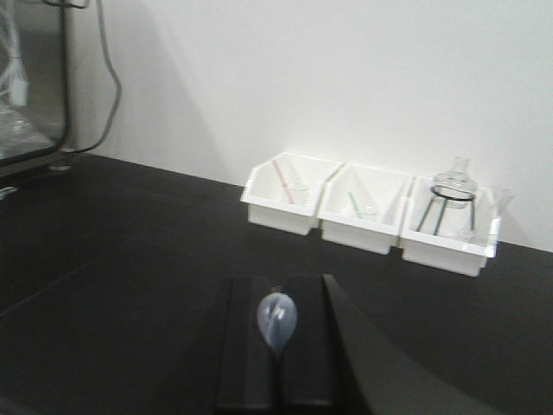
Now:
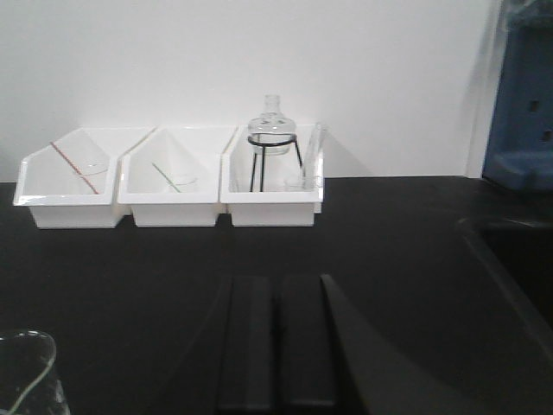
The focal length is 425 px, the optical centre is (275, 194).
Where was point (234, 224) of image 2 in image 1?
[404, 257]
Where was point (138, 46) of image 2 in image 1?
[350, 98]
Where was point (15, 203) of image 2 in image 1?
[242, 199]
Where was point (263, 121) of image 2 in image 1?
[448, 177]
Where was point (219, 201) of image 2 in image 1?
[399, 235]
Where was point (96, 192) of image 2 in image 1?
[293, 204]
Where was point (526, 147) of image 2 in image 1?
out of view
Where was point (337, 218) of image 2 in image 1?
[498, 276]
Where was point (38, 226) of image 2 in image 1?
[249, 220]
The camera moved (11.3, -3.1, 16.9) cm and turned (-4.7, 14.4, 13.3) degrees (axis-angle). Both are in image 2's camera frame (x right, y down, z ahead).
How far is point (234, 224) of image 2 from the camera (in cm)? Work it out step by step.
In image 1: (404, 257)
Lens distortion: small
Corrected for the turn = (404, 257) rotated by (4.7, -14.4, -13.3) degrees = (300, 202)
Parallax in x = 300 - 234 = 66 px
Pixels from centre = 300 - 275 = 25 px
Depth = (focal length * move right - pixels from centre * move ahead) / parallax = (425 * 11.3 - 25 * 16.9) / 66 = (4802.5 - 422.5) / 66 = 4380 / 66 = 66.4 cm
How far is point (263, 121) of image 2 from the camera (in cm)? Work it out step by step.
In image 1: (448, 177)
Lens distortion: small
Corrected for the turn = (448, 177) rotated by (4.7, -14.4, -13.3) degrees = (323, 119)
Parallax in x = 323 - 263 = 60 px
Pixels from centre = 323 - 275 = 48 px
Depth = (focal length * move right - pixels from centre * move ahead) / parallax = (425 * 11.3 - 48 * 16.9) / 60 = (4802.5 - 811.2) / 60 = 3991.3 / 60 = 66.5 cm
